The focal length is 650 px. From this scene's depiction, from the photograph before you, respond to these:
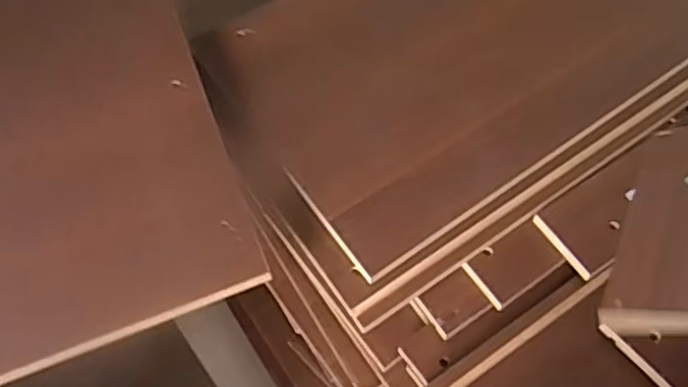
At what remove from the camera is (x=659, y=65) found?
0.838m

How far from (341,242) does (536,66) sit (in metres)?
0.353

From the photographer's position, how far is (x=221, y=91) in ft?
3.075

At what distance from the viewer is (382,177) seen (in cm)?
79.7

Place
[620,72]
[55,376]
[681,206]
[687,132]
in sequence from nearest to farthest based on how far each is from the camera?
[681,206]
[687,132]
[620,72]
[55,376]

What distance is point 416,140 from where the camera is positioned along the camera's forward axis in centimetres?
81.7

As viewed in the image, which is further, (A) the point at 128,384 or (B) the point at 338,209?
(A) the point at 128,384

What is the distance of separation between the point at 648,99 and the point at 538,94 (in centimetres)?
15.2

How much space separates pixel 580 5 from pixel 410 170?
36.4 cm

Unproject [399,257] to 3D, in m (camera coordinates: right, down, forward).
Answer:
(0.067, 0.074, 0.759)

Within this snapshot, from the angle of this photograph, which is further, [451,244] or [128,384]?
[128,384]

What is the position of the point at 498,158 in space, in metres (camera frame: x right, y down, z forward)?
(0.195, -0.045, 0.797)

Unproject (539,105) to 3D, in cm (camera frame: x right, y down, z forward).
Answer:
(25.4, -11.5, 81.6)

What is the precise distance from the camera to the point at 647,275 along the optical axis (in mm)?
620

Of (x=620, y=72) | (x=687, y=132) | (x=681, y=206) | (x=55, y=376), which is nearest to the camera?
(x=681, y=206)

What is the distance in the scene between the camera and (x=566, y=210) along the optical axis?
2.619 ft

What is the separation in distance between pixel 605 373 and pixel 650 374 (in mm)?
49

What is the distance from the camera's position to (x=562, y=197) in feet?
2.647

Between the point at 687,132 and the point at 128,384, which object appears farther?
the point at 128,384

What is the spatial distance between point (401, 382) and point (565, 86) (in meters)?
0.438

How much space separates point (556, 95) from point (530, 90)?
0.034 m

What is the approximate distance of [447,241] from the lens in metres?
0.774

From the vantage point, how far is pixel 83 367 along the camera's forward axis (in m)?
1.430
